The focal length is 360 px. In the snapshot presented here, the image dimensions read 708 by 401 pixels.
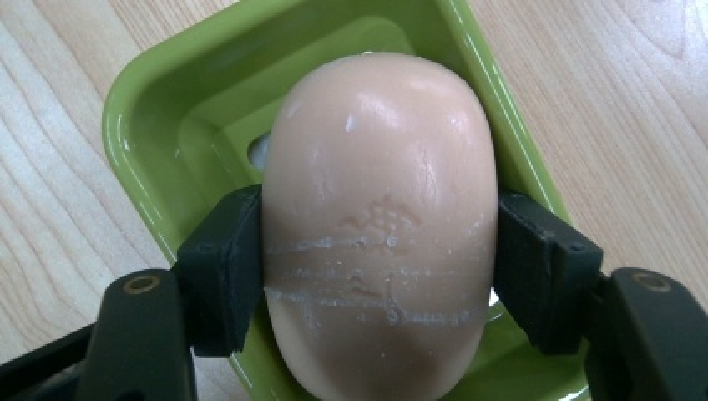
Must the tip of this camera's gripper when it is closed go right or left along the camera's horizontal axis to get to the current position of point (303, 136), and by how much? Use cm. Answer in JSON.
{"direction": "left", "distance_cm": 2.0}

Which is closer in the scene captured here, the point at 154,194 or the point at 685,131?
the point at 154,194

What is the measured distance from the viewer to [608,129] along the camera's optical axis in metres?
0.12

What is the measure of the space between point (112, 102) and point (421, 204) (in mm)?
73

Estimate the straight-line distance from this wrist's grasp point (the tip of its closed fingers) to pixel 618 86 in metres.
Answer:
0.10

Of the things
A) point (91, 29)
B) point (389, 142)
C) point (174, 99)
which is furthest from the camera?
point (91, 29)

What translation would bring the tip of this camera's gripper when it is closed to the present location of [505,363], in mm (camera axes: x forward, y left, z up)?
(1, -39, -43)

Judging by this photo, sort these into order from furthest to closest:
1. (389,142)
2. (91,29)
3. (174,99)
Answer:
(91,29) > (174,99) > (389,142)

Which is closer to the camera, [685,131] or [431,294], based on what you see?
[431,294]

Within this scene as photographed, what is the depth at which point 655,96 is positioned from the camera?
0.408 feet

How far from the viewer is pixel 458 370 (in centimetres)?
8.6

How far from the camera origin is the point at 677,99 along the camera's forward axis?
4.92 inches

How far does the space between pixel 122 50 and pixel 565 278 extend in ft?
0.45

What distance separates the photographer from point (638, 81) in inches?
4.88

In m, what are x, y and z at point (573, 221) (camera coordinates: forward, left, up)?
(0.126, -0.077, -0.007)

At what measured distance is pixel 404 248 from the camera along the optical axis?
7.7 cm

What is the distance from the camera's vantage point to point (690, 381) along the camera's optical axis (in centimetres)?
4.7

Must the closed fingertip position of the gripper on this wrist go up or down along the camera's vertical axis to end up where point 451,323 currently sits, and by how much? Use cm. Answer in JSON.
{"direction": "down", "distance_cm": 1.9}

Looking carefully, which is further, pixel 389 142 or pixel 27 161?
pixel 27 161

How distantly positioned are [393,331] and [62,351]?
0.06 m

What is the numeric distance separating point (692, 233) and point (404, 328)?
0.12 metres

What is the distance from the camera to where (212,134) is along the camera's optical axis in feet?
0.36

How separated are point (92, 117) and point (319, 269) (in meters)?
0.09

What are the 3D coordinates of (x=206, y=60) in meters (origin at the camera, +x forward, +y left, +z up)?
(0.088, 0.036, 0.034)

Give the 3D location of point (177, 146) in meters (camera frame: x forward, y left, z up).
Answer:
(0.102, 0.049, 0.016)

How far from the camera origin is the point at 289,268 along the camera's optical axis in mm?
84

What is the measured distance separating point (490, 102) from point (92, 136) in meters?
0.12
